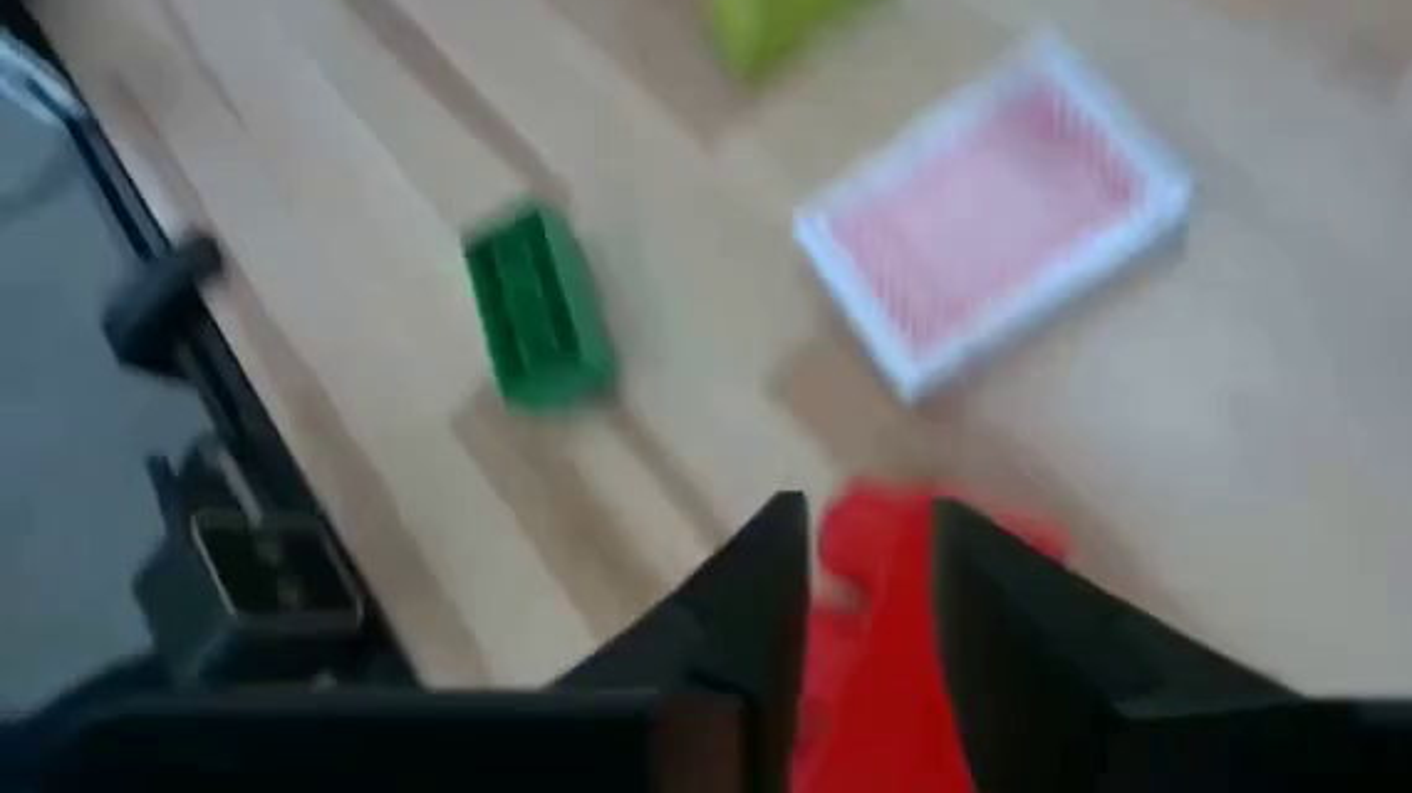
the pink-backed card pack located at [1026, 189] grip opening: 93 millimeters.
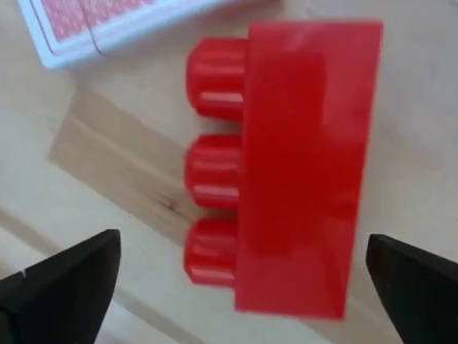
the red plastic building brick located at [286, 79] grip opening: 56 millimeters.
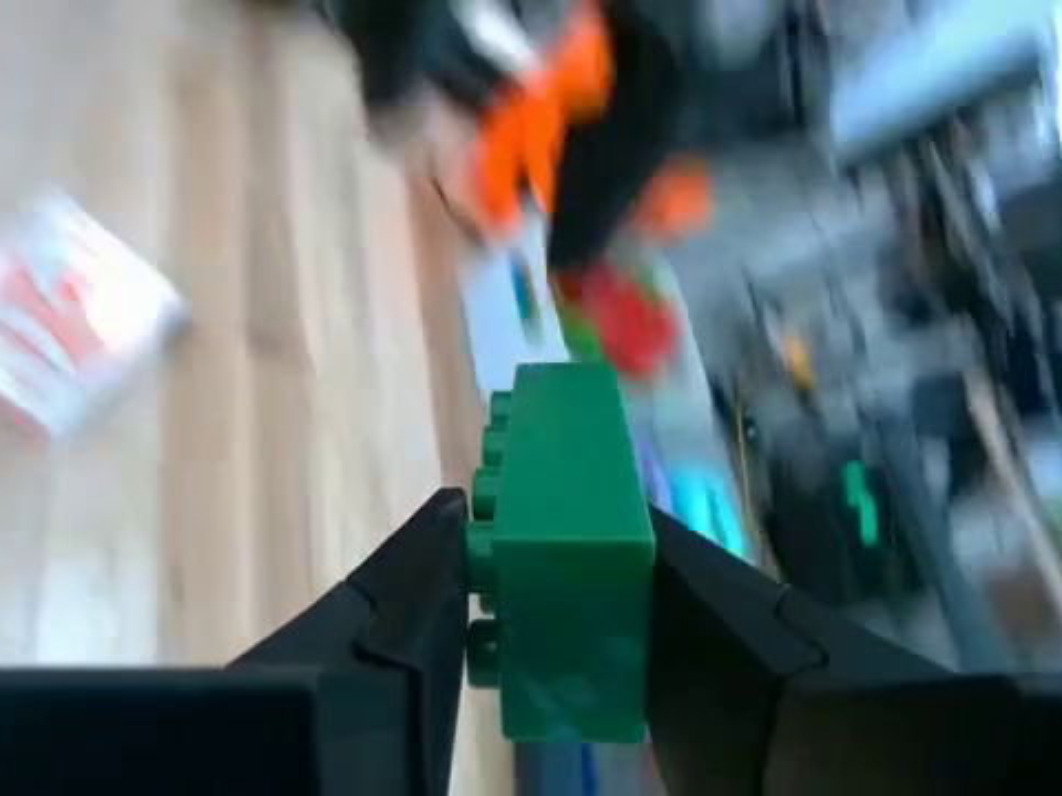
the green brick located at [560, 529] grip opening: 22 millimeters.
